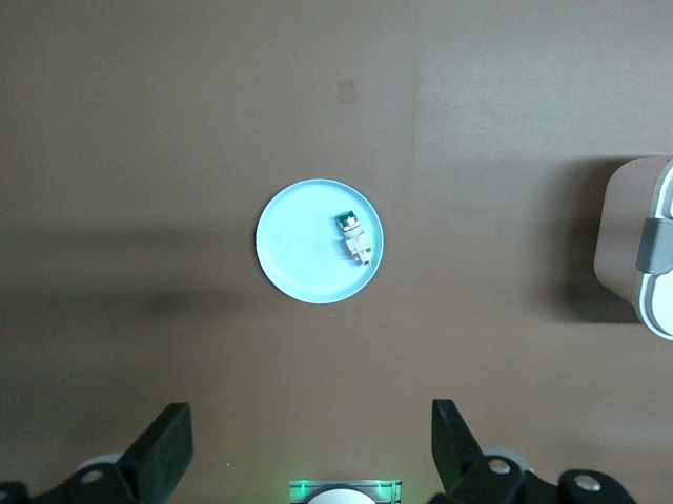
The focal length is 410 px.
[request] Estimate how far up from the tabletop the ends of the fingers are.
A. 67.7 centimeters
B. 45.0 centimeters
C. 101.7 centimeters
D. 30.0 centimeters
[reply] B
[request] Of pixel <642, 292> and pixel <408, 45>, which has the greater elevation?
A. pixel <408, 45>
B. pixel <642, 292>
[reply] B
